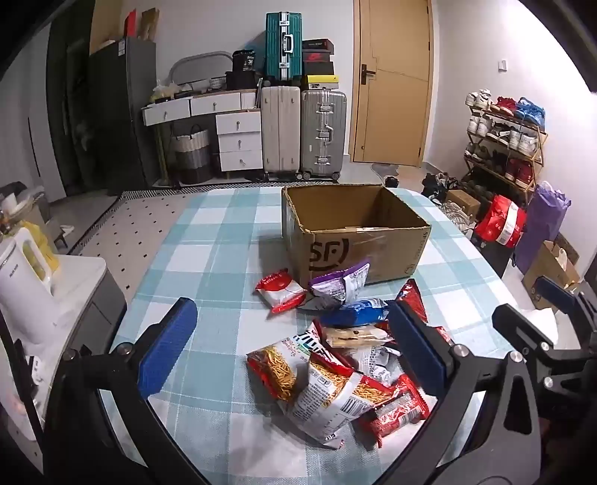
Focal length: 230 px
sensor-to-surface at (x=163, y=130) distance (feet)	6.2
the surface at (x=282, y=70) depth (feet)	5.1
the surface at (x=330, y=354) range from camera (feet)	0.7
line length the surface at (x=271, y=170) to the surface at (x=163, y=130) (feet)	4.0
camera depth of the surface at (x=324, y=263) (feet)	1.0
